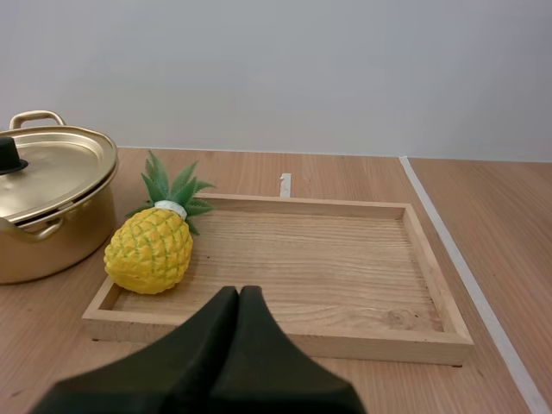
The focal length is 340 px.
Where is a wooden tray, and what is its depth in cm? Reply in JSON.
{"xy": [348, 273], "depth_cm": 28.3}
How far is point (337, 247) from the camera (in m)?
0.309
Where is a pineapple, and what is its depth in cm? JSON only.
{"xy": [148, 252], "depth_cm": 22.8}
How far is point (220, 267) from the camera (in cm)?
28.6
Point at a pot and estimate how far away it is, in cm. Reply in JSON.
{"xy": [58, 168], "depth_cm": 29.1}
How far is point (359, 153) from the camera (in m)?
0.477
